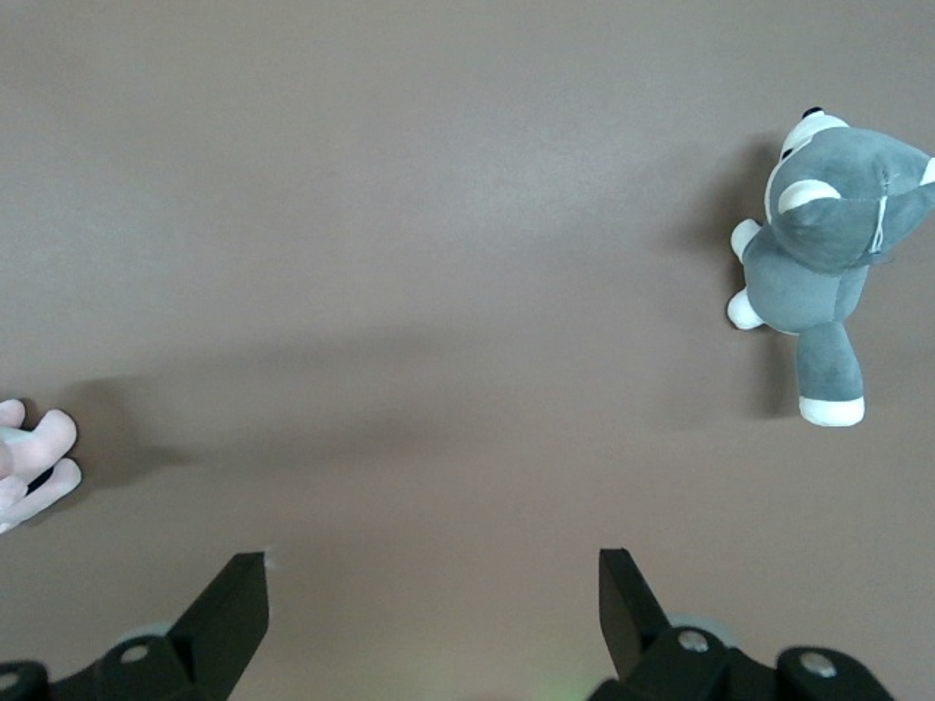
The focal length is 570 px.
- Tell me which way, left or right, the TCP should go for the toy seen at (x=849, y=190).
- right
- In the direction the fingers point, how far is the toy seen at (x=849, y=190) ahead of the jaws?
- around 277 mm
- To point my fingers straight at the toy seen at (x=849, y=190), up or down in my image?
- up
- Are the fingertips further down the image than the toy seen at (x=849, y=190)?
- yes
